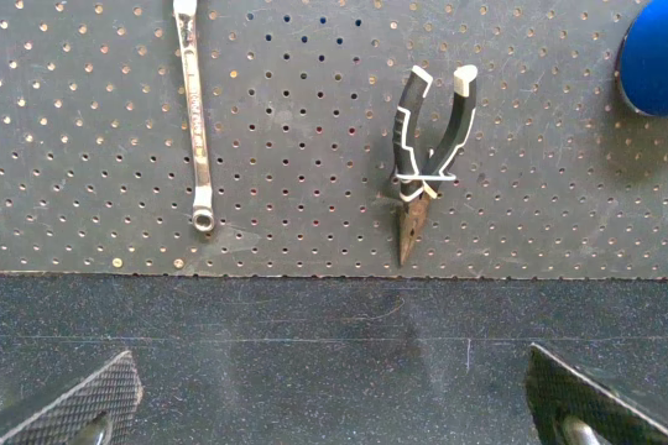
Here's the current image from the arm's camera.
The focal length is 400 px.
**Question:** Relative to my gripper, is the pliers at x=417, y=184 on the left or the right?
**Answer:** Right

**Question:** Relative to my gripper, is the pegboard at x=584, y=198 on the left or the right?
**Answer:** Right

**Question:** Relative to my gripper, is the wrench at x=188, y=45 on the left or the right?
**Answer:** Left

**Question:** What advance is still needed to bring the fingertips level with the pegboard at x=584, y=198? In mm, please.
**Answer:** 264 mm

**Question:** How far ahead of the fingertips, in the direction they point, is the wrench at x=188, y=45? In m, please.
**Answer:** 0.226 m

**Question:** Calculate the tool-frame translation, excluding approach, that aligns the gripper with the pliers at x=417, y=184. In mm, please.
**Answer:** 57 mm right; 34 mm down

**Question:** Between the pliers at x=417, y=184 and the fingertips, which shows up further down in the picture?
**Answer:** The fingertips

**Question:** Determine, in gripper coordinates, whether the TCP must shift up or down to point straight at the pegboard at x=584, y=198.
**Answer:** Down

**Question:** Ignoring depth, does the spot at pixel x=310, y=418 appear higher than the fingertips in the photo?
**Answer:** No

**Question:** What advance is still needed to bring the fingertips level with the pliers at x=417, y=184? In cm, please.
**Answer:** 21.6 cm

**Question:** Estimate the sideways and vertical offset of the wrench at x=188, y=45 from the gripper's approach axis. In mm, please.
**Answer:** 107 mm left; 61 mm up

